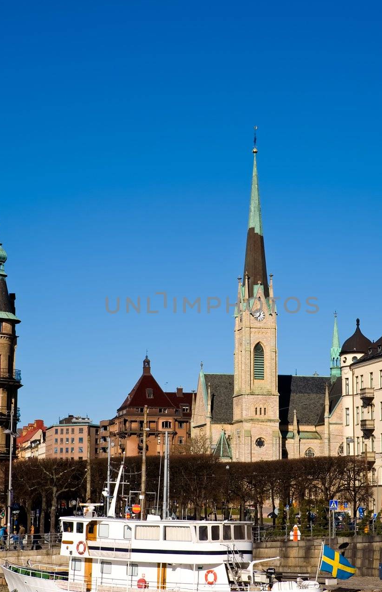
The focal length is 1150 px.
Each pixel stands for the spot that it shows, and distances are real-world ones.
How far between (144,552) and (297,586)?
8440 millimetres

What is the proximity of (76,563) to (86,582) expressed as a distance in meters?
1.19

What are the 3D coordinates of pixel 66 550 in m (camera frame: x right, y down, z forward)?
(-6.68, 13.69, 61.82)

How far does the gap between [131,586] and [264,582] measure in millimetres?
7103

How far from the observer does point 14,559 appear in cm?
7060

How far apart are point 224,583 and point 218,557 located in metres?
1.35

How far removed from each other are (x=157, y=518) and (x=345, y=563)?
1025 cm

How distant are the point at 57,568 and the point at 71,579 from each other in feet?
10.7

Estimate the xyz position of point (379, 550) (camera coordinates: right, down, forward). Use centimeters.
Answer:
(1110, 1496, 6736)

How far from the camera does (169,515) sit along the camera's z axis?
260 ft

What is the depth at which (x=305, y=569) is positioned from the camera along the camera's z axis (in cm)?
7272

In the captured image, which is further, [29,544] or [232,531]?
[29,544]

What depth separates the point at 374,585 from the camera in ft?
195

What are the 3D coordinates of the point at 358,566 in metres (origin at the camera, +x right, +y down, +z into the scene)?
(10.08, 16.34, 69.18)

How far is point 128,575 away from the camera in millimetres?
60415

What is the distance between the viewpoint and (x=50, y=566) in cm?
6537

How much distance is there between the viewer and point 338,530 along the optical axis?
74886mm

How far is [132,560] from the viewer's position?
6017 centimetres

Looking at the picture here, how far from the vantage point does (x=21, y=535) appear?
7586cm

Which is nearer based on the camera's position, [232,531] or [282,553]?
[232,531]

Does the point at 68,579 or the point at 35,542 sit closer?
the point at 68,579
